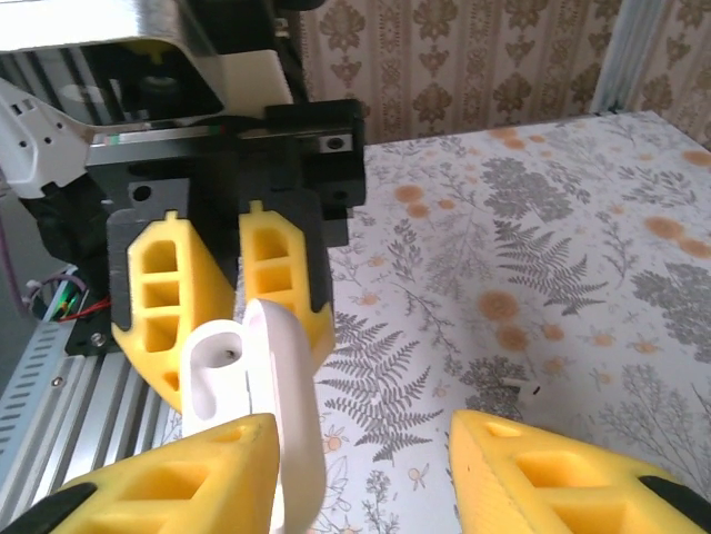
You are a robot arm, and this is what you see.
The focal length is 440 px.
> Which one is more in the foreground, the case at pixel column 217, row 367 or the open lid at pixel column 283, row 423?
The open lid.
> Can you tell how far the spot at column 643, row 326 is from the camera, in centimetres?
40.6 centimetres from the camera.
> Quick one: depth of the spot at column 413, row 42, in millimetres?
Somewhere near 673 millimetres.
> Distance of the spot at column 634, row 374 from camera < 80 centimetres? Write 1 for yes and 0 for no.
1
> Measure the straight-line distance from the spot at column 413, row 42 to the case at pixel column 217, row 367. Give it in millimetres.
My estimate is 677 millimetres.
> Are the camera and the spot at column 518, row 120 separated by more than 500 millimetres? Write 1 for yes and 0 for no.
1
